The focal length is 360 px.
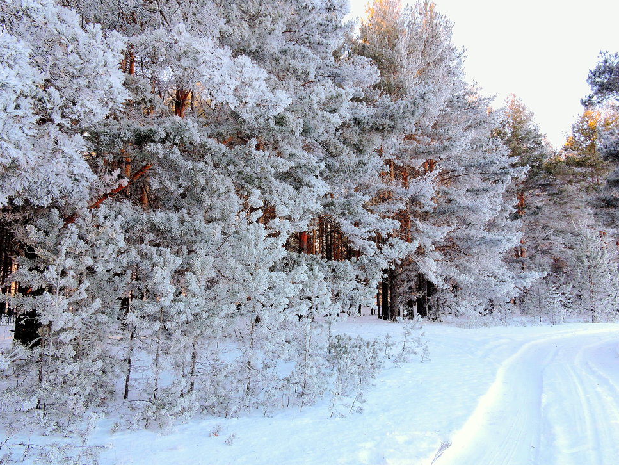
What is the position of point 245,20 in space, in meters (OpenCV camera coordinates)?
(-1.34, -4.47, 7.57)

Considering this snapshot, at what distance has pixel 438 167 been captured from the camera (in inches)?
580

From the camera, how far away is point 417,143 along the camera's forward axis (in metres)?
14.3

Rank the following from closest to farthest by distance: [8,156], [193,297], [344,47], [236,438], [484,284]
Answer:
[8,156] < [236,438] < [193,297] < [344,47] < [484,284]

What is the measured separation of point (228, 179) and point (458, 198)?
35.0 ft

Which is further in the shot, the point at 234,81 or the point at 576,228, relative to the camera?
the point at 576,228

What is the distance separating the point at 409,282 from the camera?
55.2 ft

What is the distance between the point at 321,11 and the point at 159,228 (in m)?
6.80

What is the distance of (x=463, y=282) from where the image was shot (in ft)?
46.8

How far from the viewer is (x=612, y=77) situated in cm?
1017

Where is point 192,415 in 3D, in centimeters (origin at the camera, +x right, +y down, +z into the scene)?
(-135, 211, 427)

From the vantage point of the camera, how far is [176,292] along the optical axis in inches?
206

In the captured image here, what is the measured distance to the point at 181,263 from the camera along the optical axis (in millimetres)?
4793

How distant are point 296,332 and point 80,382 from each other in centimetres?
272

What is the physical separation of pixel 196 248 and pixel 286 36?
6961 mm

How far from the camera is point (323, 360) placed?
6816 millimetres

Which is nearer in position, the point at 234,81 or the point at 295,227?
the point at 234,81

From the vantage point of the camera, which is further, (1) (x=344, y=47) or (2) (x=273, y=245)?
(1) (x=344, y=47)

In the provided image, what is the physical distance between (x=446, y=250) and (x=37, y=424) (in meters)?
14.8

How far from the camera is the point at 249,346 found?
4768 millimetres

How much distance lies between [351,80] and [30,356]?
8.99 metres

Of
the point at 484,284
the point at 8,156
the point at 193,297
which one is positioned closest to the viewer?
the point at 8,156

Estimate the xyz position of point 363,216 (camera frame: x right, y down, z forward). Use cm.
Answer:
(138, -42, 926)
